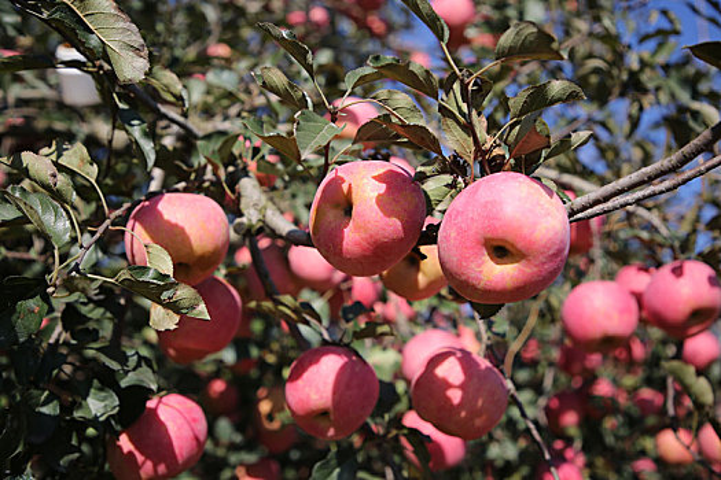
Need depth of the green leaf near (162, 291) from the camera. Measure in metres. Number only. 0.487
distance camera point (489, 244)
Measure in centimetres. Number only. 45.4
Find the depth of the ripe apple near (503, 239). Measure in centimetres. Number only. 44.8
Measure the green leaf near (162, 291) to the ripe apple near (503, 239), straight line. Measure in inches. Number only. 8.9
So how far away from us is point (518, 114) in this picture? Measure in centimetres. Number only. 48.5
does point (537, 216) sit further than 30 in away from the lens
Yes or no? no
